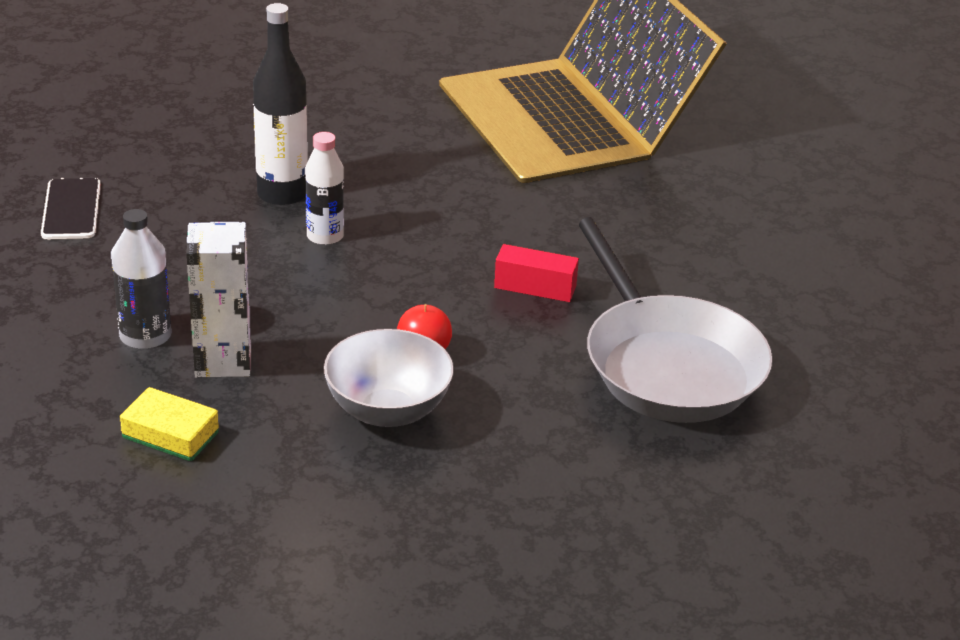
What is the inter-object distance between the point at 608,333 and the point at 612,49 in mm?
719

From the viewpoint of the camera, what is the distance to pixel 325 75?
113.71 inches

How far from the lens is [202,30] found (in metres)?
3.001

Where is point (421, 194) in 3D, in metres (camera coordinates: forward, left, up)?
(2.598, 0.088, 0.189)

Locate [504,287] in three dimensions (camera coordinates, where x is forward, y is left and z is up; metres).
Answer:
(2.402, -0.034, 0.045)

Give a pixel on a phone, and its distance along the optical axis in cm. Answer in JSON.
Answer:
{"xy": [71, 208], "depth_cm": 251.0}

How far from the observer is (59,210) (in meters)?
2.505

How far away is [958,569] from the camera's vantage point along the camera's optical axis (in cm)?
199.0

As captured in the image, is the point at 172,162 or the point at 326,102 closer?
the point at 172,162

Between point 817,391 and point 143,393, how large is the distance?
86.5 centimetres

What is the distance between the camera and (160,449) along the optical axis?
2095 millimetres

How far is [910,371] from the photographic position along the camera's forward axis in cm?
229.3

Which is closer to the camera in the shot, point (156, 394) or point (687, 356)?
point (156, 394)

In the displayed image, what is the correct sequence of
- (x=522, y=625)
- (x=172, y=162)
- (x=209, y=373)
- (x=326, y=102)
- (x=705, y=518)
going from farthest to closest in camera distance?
1. (x=326, y=102)
2. (x=172, y=162)
3. (x=209, y=373)
4. (x=705, y=518)
5. (x=522, y=625)

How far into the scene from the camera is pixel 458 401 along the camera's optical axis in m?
2.200

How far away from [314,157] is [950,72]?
121.8 centimetres

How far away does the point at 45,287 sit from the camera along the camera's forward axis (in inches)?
93.02

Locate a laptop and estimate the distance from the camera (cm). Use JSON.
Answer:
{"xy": [593, 91], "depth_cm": 285.3}

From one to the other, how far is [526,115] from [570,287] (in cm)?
50.3
